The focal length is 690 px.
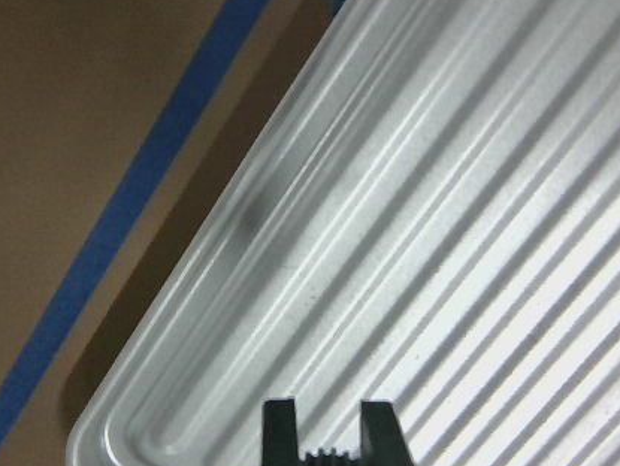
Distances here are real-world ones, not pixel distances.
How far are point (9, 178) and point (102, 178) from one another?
2.7 centimetres

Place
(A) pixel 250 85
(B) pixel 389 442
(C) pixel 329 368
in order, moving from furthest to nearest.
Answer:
(C) pixel 329 368, (A) pixel 250 85, (B) pixel 389 442

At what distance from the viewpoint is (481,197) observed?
0.662 ft

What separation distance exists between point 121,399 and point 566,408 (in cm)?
14.2

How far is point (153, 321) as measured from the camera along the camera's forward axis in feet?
0.664

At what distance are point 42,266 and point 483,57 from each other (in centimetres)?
14.3

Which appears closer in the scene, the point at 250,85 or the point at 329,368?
the point at 250,85

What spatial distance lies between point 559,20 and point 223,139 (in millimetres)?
97

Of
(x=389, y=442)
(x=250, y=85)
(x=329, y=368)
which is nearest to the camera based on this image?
(x=389, y=442)

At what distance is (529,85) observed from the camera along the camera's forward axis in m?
0.190

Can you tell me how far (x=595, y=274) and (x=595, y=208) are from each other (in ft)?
0.069

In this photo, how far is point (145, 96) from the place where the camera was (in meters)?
0.191

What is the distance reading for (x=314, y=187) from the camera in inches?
7.86

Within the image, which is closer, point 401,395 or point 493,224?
point 493,224

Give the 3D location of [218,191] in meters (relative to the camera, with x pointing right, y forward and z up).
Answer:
(-0.027, 0.202, 0.012)

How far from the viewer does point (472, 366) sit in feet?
0.728

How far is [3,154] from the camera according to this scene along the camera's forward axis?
197mm

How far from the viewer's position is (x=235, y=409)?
0.226 metres

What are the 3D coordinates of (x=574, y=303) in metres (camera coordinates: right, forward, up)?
(0.080, 0.214, -0.021)

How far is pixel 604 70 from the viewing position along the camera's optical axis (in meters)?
0.189

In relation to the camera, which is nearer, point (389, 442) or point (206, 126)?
point (389, 442)

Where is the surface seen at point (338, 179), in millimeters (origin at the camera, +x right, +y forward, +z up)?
(8, 199, 15)

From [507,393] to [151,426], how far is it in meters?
0.115
